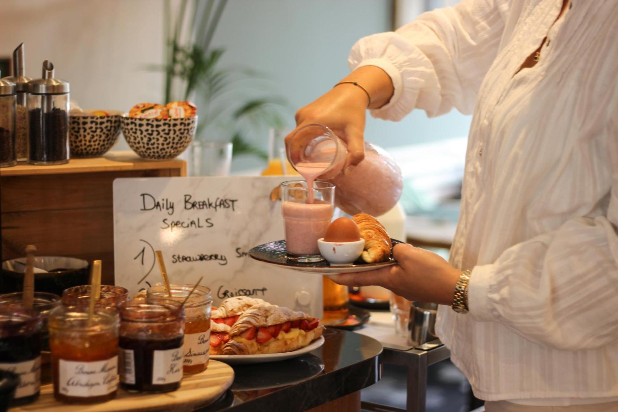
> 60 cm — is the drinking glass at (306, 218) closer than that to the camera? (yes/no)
No.
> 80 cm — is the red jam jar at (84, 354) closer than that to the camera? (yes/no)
No.
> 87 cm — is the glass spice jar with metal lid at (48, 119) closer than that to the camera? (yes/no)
No.
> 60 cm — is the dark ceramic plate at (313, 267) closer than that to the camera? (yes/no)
No.
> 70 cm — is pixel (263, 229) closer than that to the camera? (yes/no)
No.
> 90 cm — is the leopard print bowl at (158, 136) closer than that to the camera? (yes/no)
No.
